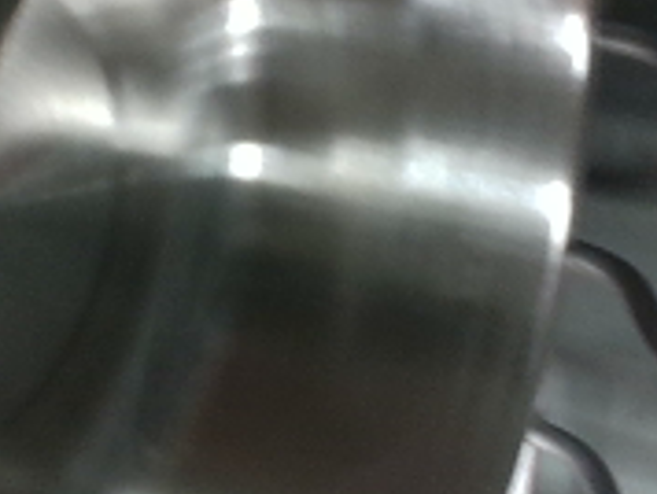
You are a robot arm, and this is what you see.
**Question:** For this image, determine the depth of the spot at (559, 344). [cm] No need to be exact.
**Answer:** 19 cm

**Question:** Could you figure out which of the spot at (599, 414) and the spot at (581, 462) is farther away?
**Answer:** the spot at (599, 414)

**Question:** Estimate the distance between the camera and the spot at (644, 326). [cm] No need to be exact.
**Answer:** 14 cm

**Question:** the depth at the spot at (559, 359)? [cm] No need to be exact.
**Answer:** 19 cm

